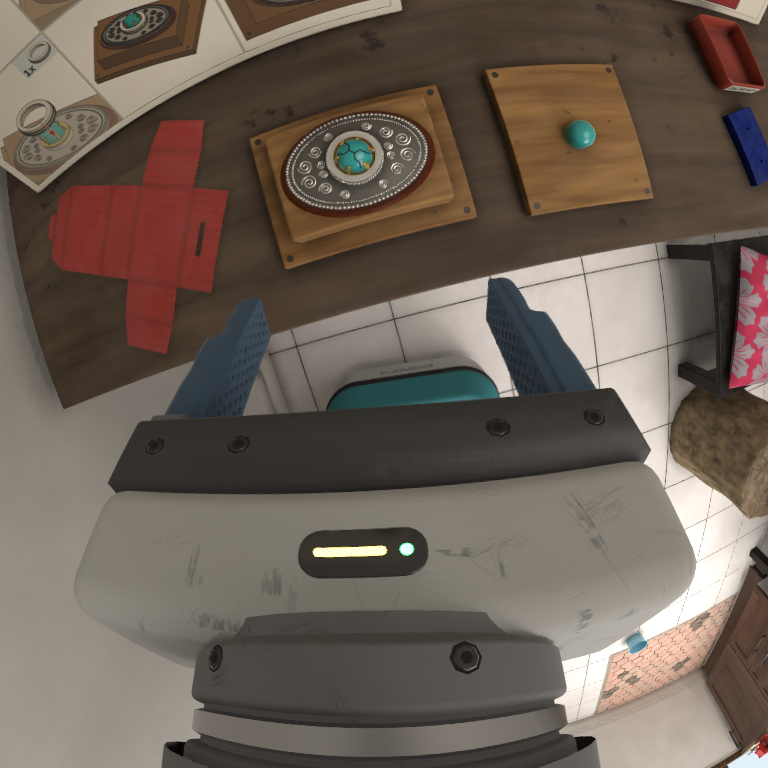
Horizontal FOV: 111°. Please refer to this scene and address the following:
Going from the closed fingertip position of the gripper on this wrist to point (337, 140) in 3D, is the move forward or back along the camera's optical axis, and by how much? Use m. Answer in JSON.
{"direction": "forward", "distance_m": 0.073}

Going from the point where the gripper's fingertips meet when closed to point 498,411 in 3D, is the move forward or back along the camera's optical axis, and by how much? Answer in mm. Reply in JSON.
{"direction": "back", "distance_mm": 85}

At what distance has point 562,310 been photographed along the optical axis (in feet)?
3.60

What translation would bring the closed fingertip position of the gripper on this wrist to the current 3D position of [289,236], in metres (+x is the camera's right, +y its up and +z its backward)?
(-0.072, 0.086, -0.135)

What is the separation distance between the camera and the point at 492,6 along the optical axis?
233 millimetres

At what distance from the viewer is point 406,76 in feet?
0.86

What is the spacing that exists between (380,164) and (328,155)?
36mm

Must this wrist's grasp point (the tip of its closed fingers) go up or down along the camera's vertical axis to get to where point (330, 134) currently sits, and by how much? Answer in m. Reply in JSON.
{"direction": "up", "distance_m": 0.146}

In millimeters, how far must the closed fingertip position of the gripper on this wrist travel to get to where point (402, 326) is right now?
977

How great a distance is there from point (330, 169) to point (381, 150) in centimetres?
3.7

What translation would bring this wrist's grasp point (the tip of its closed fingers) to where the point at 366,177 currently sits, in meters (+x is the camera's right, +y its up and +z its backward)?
(-0.008, 0.107, -0.081)

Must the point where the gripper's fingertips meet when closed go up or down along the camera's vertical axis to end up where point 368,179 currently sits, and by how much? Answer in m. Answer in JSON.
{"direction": "up", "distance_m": 0.107}

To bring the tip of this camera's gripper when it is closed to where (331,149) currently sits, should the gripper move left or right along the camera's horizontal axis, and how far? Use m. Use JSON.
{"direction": "left", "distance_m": 0.032}

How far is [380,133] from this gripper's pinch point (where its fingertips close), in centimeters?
16.5

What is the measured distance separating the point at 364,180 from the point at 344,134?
0.122 feet

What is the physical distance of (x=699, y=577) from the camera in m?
1.45

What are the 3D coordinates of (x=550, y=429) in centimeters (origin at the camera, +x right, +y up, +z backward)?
(3.2, -0.9, -7.0)

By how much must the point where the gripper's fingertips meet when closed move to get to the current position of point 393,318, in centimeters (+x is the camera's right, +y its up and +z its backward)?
(3.1, 15.6, -96.4)

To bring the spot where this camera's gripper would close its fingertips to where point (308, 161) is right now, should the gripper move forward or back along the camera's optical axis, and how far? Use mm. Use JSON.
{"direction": "forward", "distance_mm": 87}

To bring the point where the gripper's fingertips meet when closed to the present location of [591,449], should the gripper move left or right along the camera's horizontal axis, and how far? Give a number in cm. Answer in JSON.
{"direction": "right", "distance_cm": 4.2}
